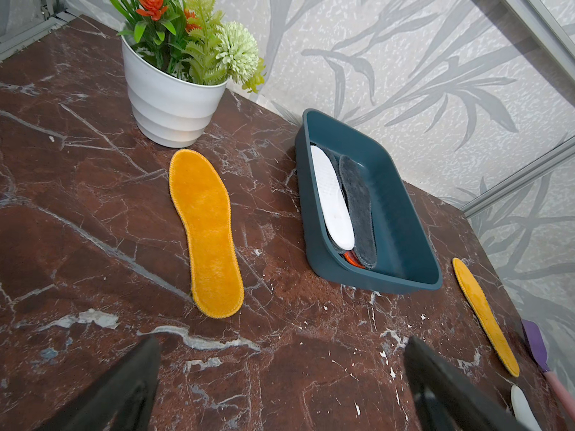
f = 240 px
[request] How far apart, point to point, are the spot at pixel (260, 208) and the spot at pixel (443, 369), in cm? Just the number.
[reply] 33.1
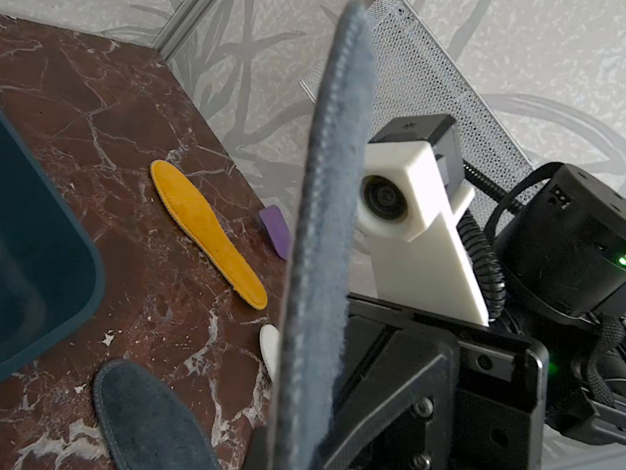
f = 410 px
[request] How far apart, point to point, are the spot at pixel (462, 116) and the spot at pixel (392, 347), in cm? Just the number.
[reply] 54.0
